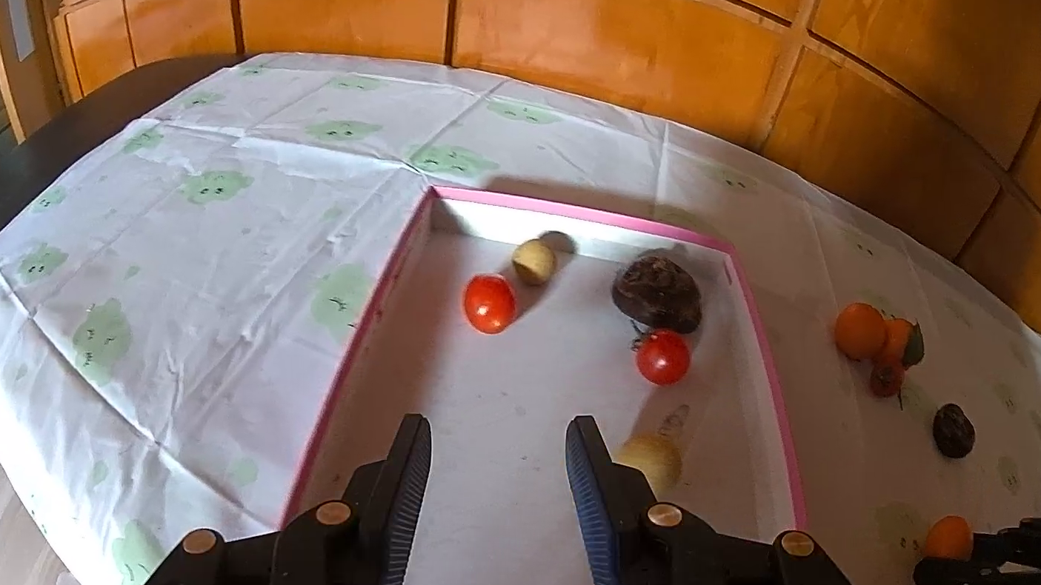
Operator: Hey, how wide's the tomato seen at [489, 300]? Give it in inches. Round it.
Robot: 1 inch
